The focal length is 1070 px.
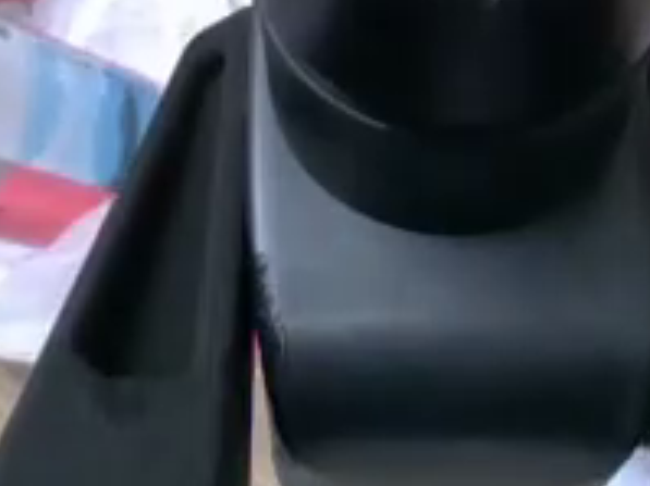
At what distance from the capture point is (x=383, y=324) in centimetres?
8.9

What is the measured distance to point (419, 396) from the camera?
0.092m

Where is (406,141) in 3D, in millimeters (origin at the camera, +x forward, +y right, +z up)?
(78, 6, 8)

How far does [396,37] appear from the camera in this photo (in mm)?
68

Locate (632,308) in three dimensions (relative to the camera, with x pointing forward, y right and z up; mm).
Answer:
(90, 26, -5)

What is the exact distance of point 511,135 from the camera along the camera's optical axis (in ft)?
0.251

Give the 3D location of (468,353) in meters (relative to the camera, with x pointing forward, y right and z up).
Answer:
(0.090, 0.012, -0.009)

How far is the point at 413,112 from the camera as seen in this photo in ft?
0.245

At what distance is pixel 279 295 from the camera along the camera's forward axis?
0.292 ft

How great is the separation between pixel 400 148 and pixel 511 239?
0.017 metres

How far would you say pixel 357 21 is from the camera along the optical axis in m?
0.067

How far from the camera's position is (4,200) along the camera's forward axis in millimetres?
256

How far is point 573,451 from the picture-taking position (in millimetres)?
98

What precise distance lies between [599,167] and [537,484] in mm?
34
